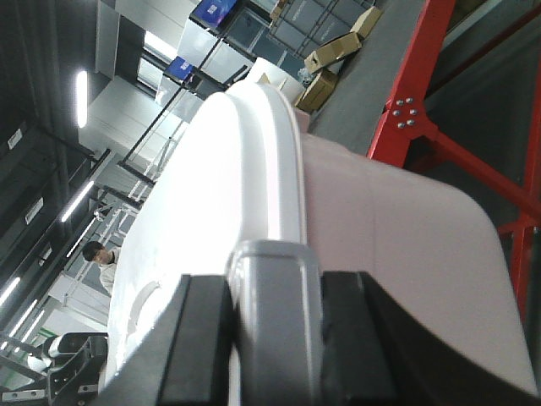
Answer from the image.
The estimated depth of pixel <347, 381> from the camera is 70 mm.
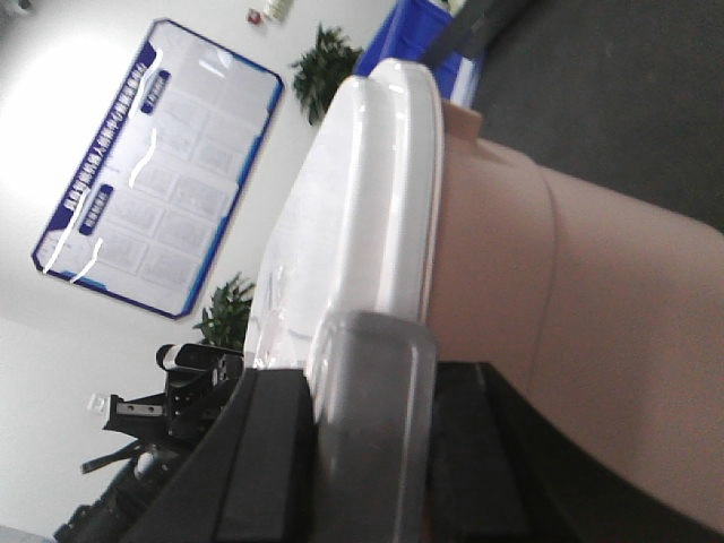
The estimated depth of pixel <680, 488> from the camera is 151 mm.
